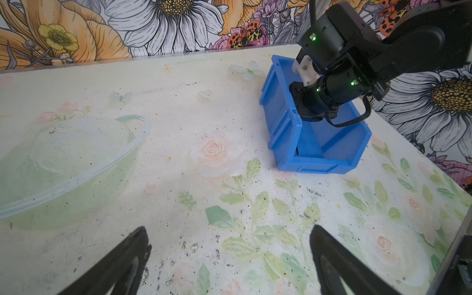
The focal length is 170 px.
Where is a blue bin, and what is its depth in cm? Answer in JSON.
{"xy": [283, 119], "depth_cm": 31.5}
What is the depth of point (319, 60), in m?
0.253
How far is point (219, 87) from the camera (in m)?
0.465
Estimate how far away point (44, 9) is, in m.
0.340
